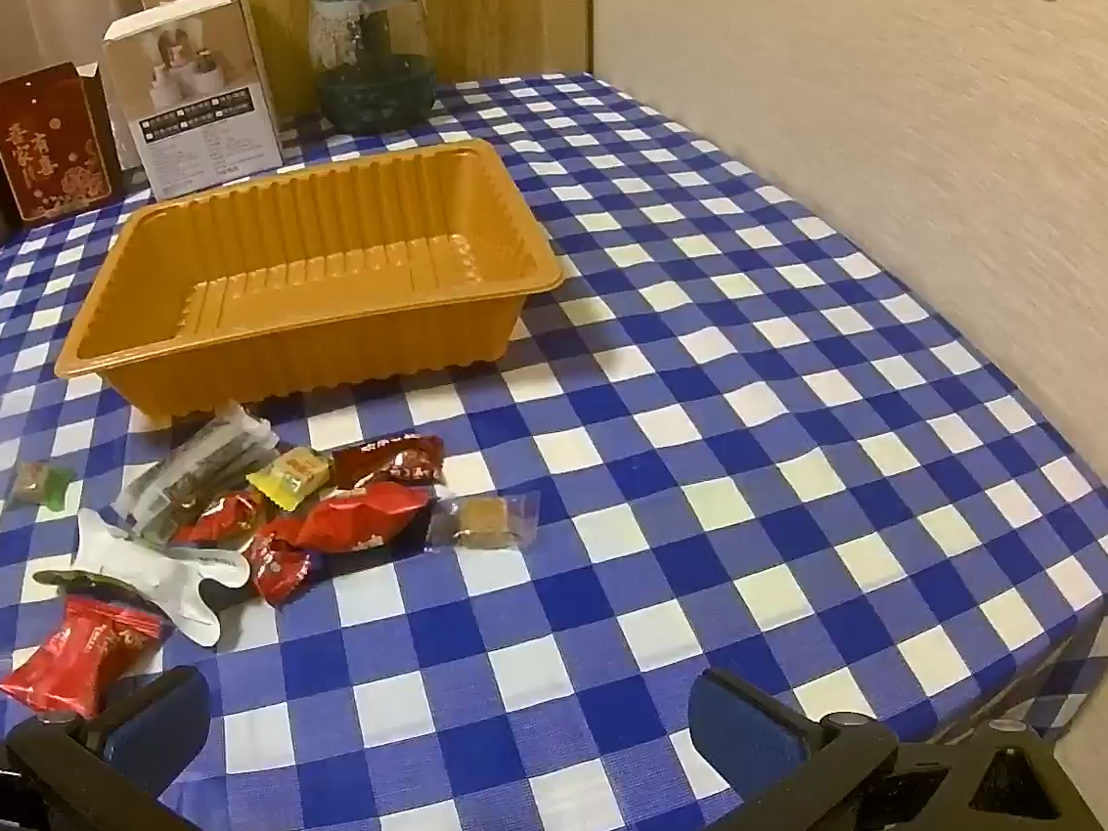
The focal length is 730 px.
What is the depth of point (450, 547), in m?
0.33
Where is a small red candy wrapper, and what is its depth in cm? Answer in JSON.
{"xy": [405, 459], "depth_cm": 34.6}
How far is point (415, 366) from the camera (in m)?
0.40
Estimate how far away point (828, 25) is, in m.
0.41
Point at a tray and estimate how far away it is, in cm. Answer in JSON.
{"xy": [378, 265], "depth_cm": 49.9}
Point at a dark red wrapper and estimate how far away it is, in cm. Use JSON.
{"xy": [367, 516], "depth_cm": 30.8}
